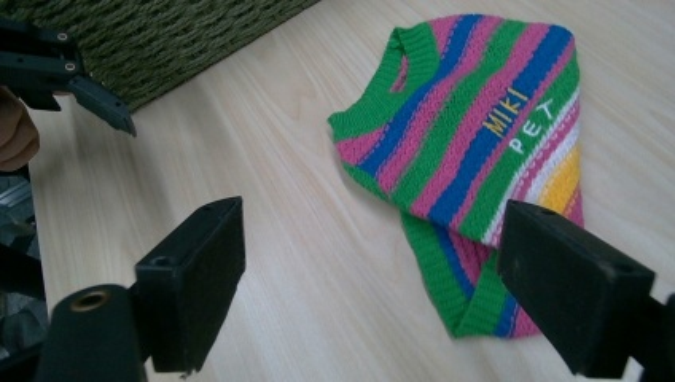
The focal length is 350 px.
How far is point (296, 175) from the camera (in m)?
0.253
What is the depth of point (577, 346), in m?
0.071
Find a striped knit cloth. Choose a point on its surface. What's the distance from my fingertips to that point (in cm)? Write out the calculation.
Where the fingertips would meet: pixel (364, 217), depth: about 11.2 cm
Striped knit cloth: pixel (456, 134), depth: about 22.0 cm
Ahead = object depth - fingertip depth = 22.0 - 11.2 = 10.8 cm
Right of the fingertips: about 6.7 cm
Down from the fingertips: about -4.5 cm
Distance = sqrt(ahead^2 + right^2 + down^2) = sqrt(10.8^2 + 6.7^2 + (-4.5)^2) = 13.5 cm
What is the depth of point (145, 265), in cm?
6.3
